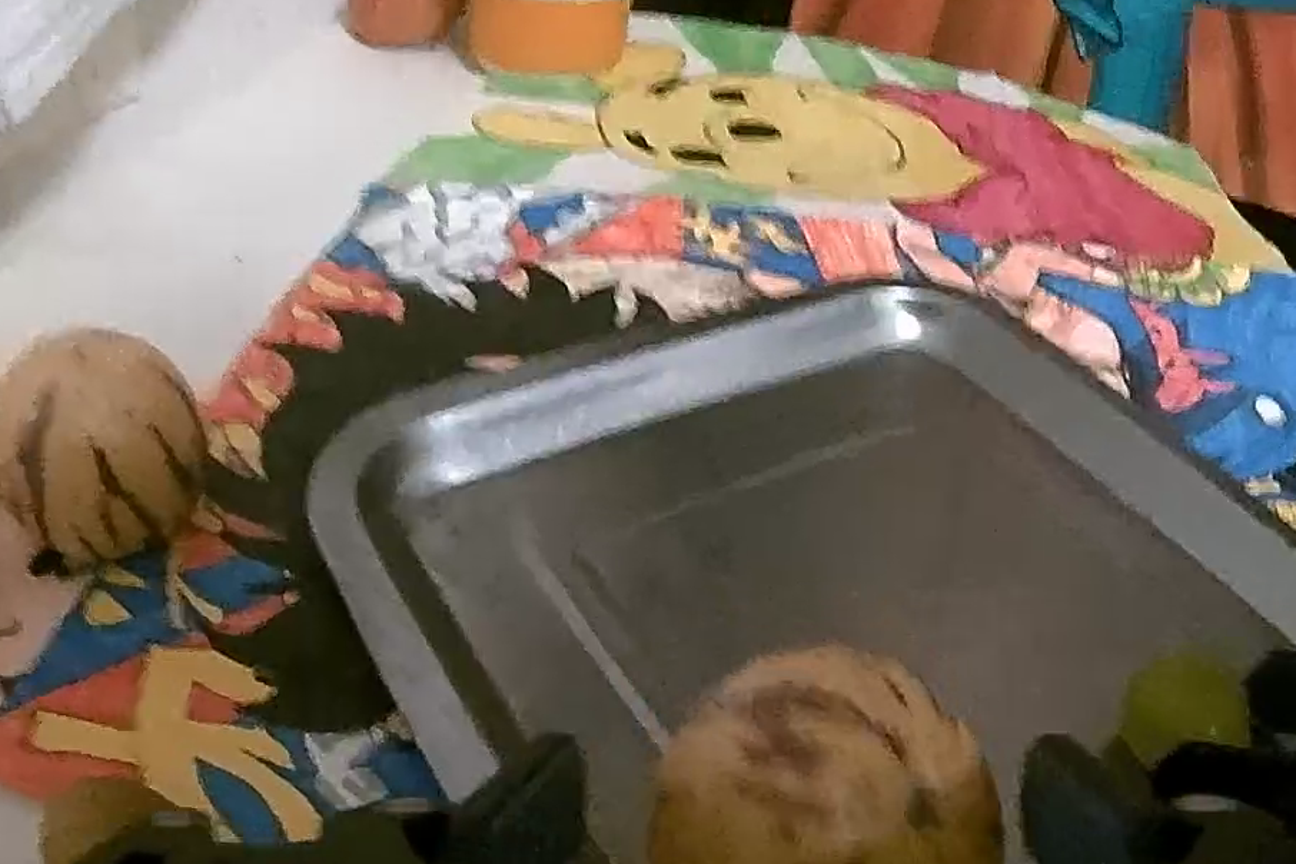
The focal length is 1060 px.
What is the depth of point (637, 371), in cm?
27.0
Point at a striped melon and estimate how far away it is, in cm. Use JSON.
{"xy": [826, 824], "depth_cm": 13.5}
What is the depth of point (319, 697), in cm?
18.7
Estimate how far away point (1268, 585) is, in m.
0.247
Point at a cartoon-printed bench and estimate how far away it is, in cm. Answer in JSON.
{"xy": [251, 695], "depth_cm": 18.3}
